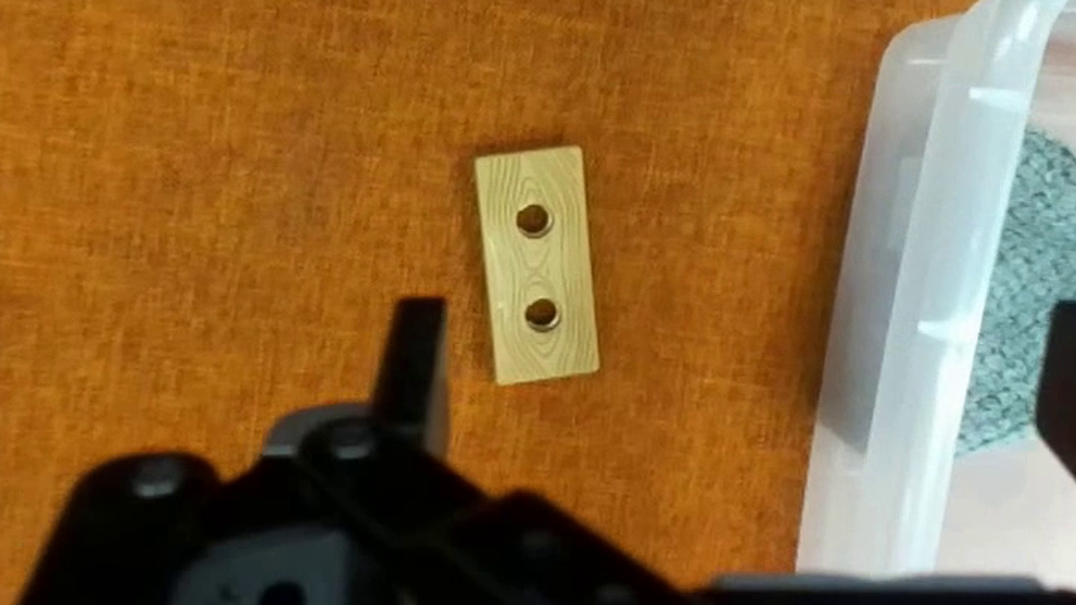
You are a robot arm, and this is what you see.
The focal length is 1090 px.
- width across the flat rectangular block at pixel (537, 268) (centimeters): 4.1
- depth to the translucent plastic storage box at pixel (956, 276) (centimeters): 29.9
- the flat rectangular block at pixel (537, 268) end-to-end length (centimeters): 9.1
